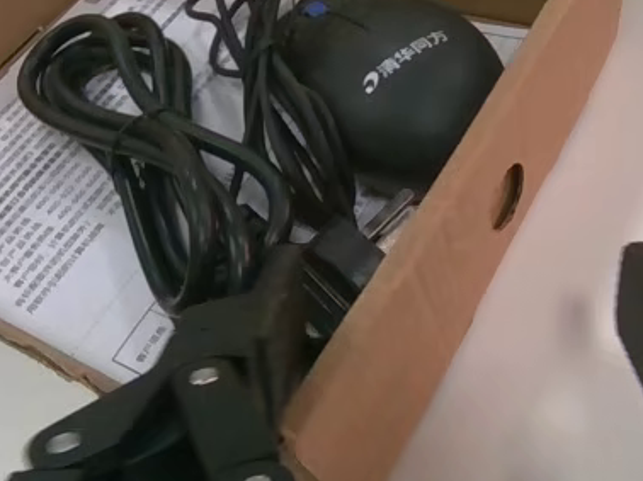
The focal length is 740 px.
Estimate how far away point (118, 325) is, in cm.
22.7
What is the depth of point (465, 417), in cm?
19.1
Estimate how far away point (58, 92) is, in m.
0.259
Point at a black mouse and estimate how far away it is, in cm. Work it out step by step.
Position in the image: (385, 51)
Endpoints: (334, 114), (476, 28)
Span in pixels = sqrt((476 - 334)^2 + (114 - 28)^2) = 166 px
Real span ≈ 5.1 cm
Distance from the camera = focal length * real span / span in pixels = 740 * 5.1 / 166 = 22.7 cm
